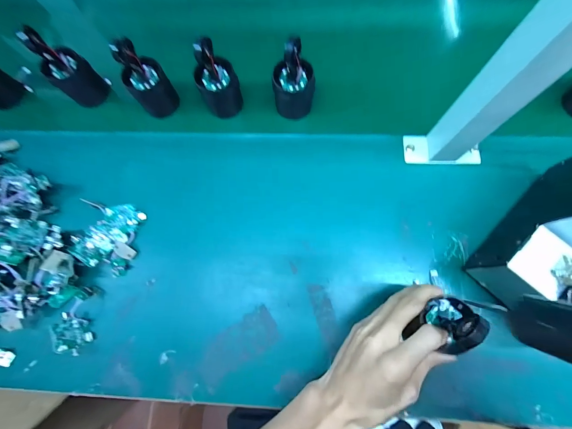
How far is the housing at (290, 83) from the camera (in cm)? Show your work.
Edges: (288, 38), (302, 118)
Actual size: about 10.5 cm
Size in the image = sqrt((302 - 288)^2 + (118 - 38)^2) = 81 px
Focal length: about 280 px
Depth = focal length * actual size / size in the image = 280 * 10.5 / 81 = 36.3 cm
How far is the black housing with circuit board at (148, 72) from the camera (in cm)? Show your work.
Edges: (116, 38), (170, 115)
Actual size: about 12.9 cm
Size in the image = sqrt((170 - 116)^2 + (115 - 38)^2) = 94 px
Depth = focal length * actual size / size in the image = 280 * 12.9 / 94 = 38.4 cm
